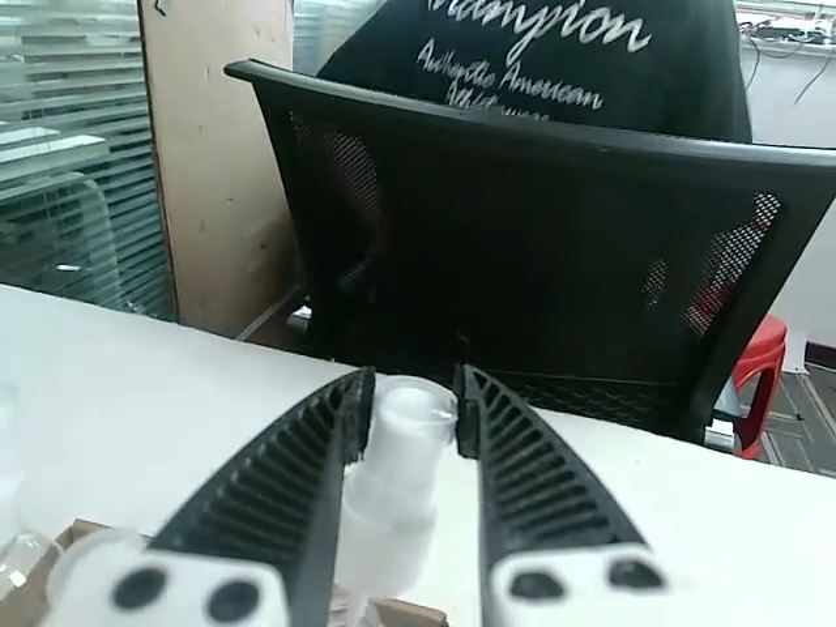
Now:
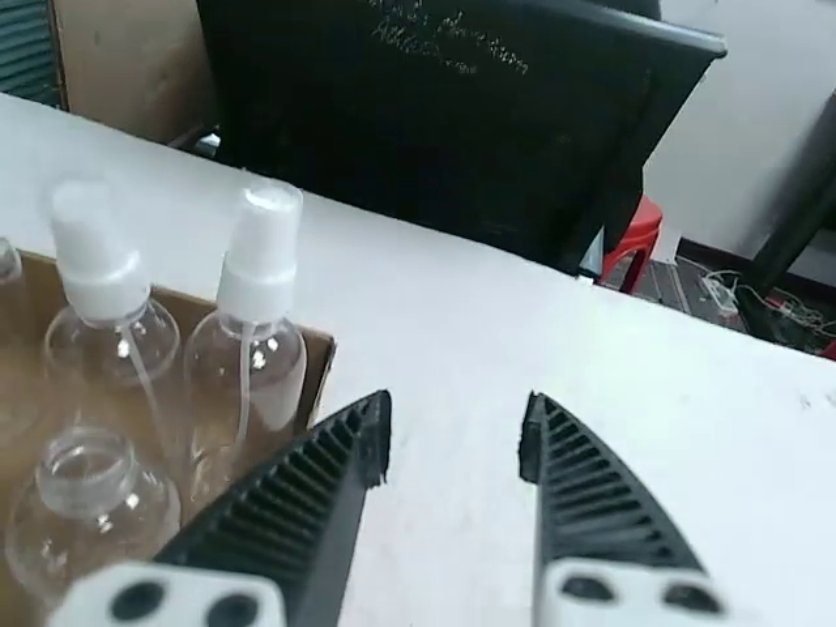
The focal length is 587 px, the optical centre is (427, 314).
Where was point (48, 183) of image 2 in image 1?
[138, 397]
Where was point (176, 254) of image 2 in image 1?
hidden
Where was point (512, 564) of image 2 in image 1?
out of view
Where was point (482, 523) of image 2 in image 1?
out of view
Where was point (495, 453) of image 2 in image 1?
out of view
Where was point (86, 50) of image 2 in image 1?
[193, 238]
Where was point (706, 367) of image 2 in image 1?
out of view
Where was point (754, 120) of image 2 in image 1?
out of view
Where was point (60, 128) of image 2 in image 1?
[155, 334]
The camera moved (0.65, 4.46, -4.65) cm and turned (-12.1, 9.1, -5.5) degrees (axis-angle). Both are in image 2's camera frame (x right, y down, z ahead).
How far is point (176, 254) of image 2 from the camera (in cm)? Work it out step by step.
Match in image 1: hidden, so can't triangulate
Depth ~ 40.0 cm
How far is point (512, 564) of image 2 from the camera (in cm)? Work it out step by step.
Match in image 1: out of view, so can't triangulate
Depth ~ 28.3 cm
